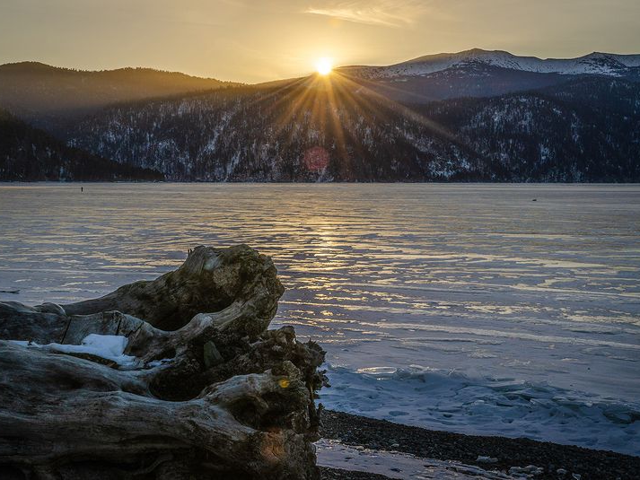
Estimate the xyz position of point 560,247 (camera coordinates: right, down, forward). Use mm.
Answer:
(8879, 266, 25973)

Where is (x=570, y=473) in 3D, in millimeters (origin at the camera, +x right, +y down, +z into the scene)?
(2294, 2139, 6448)

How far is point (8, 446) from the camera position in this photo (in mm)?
4630

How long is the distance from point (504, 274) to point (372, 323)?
7.30 m

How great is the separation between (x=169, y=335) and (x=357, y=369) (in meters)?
4.31

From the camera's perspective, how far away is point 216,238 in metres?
27.4

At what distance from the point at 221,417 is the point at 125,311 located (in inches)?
120

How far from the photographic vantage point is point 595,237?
29928mm

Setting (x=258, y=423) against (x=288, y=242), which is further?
(x=288, y=242)

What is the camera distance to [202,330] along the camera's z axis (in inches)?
243

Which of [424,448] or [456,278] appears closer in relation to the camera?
[424,448]

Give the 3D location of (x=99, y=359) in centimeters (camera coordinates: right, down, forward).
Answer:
(-191, 103, 600)

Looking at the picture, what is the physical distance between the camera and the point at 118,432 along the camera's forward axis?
477 centimetres

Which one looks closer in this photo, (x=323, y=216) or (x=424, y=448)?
(x=424, y=448)

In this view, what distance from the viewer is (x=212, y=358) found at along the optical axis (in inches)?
238

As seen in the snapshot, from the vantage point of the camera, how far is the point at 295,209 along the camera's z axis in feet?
180

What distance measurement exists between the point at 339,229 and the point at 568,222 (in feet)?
45.3

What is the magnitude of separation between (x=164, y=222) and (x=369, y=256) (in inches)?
693

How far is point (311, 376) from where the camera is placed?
21.4 feet

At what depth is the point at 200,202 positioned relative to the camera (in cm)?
6881

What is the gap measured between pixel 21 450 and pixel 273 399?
1792mm

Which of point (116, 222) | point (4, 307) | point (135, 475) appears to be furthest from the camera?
point (116, 222)

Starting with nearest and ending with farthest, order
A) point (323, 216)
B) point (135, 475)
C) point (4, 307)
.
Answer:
point (135, 475) < point (4, 307) < point (323, 216)
